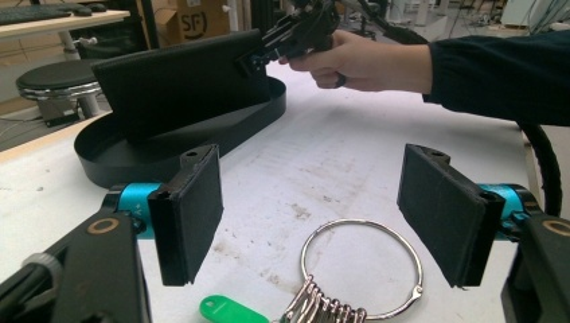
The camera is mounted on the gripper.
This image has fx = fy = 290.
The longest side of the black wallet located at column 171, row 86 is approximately 7.1 inches.
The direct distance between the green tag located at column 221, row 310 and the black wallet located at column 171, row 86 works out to 9.9 inches.
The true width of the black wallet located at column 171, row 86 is 3.6 inches.
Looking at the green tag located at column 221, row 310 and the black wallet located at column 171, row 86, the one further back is the black wallet.
